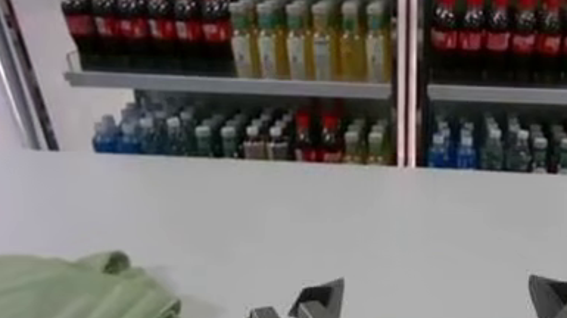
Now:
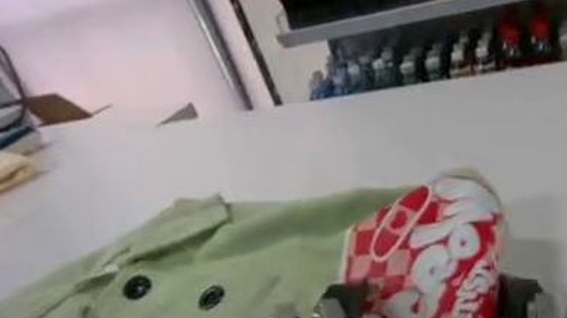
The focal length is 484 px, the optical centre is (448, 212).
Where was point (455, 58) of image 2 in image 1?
[251, 131]
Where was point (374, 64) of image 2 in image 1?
[169, 120]
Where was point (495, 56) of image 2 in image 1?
[289, 138]
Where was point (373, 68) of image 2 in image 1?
[167, 124]
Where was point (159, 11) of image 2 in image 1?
out of view
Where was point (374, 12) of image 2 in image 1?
[174, 75]
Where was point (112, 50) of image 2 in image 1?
out of view
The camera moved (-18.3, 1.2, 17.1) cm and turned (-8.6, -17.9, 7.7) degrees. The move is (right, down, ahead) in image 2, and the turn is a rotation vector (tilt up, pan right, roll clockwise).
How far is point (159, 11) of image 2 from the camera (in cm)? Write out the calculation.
Same point in image 1: out of view, so can't triangulate
Estimated depth ≈ 191.5 cm
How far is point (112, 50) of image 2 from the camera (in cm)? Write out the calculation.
Same point in image 1: out of view, so can't triangulate
Estimated depth ≈ 193.7 cm
